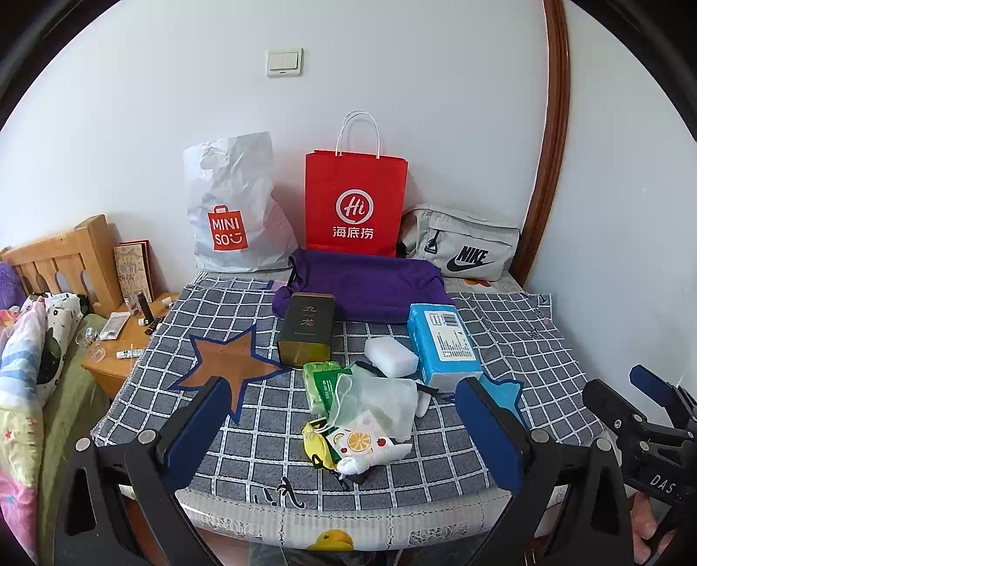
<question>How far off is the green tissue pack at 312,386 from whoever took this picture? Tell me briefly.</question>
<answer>35.4 cm.</answer>
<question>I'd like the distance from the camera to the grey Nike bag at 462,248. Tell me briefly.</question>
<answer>Looks like 63.0 cm.</answer>
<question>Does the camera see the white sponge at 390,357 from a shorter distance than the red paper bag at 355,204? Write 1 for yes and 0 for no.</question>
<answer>1</answer>
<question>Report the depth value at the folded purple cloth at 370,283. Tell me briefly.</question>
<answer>It's 61.3 cm away.</answer>
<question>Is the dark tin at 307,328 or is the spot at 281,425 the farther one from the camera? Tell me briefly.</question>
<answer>Farther: the dark tin at 307,328</answer>
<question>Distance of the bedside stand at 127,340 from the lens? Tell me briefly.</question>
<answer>It's about 60.7 cm away.</answer>
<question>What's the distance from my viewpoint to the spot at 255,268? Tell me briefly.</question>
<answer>59.6 cm.</answer>
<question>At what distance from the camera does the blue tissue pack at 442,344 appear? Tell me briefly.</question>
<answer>39.3 cm, roughly.</answer>
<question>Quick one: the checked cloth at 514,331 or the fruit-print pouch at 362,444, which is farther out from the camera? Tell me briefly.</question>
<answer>The checked cloth is more distant.</answer>
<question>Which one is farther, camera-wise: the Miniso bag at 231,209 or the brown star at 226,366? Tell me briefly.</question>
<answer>The Miniso bag is the farther one.</answer>
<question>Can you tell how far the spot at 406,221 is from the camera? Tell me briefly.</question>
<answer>It's about 68.3 cm away.</answer>
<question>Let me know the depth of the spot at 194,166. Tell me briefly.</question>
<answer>44.6 cm.</answer>
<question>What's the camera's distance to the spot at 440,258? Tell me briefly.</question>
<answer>Somewhere near 64.9 cm.</answer>
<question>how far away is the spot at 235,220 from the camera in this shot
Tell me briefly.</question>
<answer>50.0 cm or so.</answer>
